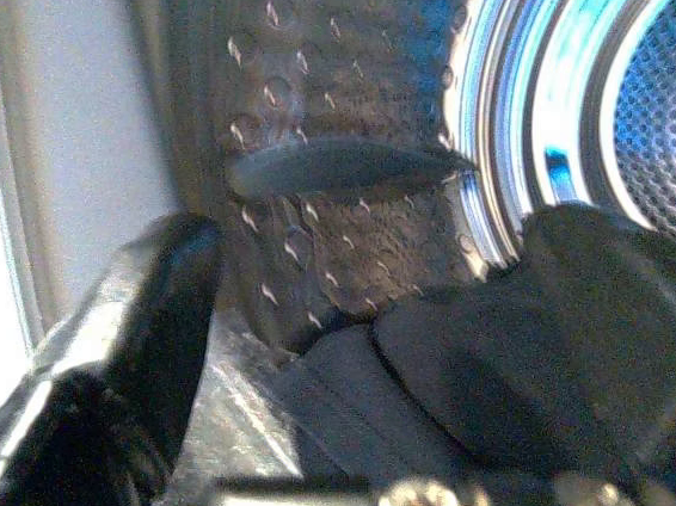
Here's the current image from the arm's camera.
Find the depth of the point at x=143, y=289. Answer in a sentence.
The camera's distance to the point at x=143, y=289 comes out to 6.5 cm.
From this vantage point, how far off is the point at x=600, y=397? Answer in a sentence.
In this image, the depth of the point at x=600, y=397 is roughly 7.3 cm.
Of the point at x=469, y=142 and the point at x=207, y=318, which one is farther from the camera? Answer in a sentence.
Of the point at x=207, y=318 and the point at x=469, y=142, the one with the larger depth is the point at x=469, y=142.
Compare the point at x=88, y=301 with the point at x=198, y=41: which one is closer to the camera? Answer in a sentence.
Measured from the camera, the closer of the point at x=88, y=301 and the point at x=198, y=41 is the point at x=88, y=301.
